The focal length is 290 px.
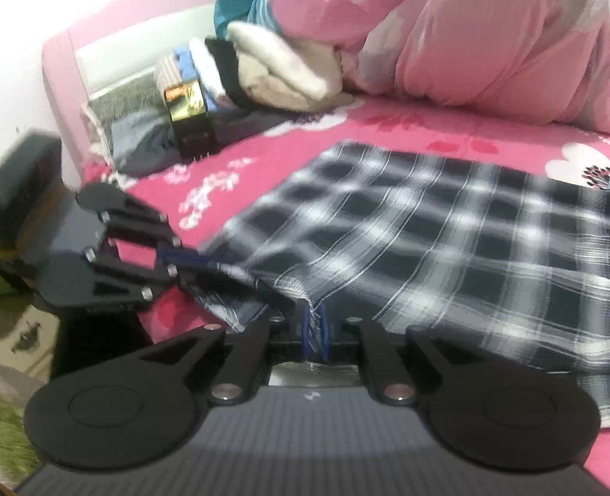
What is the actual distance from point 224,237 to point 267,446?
250mm

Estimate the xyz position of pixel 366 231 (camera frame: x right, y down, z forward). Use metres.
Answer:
(0.053, -0.014, 0.251)

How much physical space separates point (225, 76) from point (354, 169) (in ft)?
1.280

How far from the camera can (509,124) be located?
0.420 metres

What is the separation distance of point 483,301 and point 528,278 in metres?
0.044

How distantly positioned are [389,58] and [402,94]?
9.6 cm

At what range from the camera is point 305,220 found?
27.7 cm

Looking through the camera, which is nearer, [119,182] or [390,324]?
[390,324]

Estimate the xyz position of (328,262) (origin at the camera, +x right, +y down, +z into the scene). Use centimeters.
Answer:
(1.8, 1.1, 22.9)

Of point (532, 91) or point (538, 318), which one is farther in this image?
point (532, 91)

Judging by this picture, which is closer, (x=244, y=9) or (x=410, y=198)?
(x=410, y=198)

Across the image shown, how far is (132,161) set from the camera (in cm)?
50.2

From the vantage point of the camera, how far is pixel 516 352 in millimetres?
136

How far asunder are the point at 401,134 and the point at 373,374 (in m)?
0.487

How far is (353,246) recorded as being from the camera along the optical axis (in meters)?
0.239

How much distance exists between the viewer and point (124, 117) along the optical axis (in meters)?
0.620

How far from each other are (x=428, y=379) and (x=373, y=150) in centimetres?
33.2

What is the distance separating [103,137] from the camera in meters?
0.637

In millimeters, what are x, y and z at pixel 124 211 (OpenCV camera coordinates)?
(-151, -29, 211)

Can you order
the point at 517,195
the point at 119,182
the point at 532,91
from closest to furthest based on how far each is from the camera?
1. the point at 517,195
2. the point at 532,91
3. the point at 119,182

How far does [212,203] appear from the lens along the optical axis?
0.373 metres

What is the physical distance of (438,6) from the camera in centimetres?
27.9

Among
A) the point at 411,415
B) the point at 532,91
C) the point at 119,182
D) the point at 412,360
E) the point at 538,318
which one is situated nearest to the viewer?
the point at 411,415
